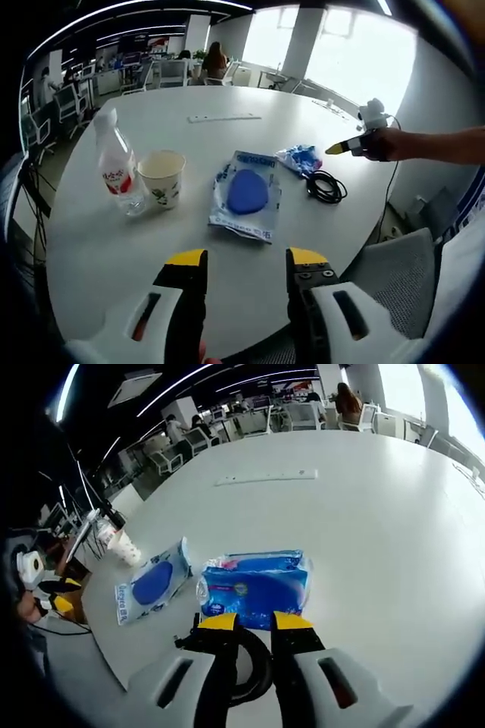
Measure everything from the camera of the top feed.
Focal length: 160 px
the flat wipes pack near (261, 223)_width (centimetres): 12
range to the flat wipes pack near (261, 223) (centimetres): 26
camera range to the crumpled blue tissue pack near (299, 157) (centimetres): 41
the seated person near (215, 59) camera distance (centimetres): 191
